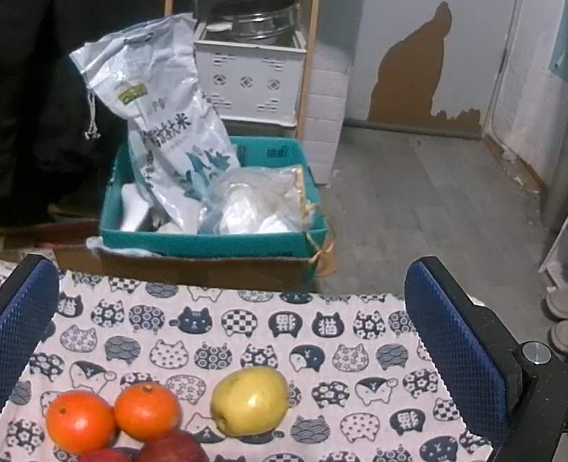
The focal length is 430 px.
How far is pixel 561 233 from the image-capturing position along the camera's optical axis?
109.3 cm

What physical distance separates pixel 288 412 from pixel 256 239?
28.7 cm

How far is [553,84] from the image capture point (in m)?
1.42

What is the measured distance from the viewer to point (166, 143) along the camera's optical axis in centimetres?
64.9

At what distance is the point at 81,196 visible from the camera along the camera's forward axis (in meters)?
0.99

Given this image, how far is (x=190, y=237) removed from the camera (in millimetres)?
633

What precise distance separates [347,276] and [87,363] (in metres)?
0.81

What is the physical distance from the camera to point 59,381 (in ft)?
1.31

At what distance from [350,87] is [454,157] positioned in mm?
533

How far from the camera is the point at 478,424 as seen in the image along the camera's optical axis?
0.08 m

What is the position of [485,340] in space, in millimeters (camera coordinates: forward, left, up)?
(83, -43, -25)

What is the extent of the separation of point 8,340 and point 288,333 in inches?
17.08

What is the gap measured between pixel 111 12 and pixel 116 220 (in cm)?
35.7

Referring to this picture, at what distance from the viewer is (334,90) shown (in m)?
1.20

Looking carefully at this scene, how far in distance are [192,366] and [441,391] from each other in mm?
280

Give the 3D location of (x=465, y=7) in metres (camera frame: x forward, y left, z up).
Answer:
(1.473, -0.775, 0.859)

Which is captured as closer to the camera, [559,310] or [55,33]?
[55,33]

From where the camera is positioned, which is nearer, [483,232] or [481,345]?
[481,345]

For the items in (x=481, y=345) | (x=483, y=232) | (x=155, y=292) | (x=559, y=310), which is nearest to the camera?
(x=481, y=345)

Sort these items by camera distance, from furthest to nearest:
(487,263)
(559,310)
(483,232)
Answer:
(483,232), (487,263), (559,310)

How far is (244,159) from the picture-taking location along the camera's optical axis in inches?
33.44

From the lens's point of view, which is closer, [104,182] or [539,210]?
[104,182]

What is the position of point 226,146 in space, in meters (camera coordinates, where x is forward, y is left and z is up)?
(0.784, 0.106, 0.155)
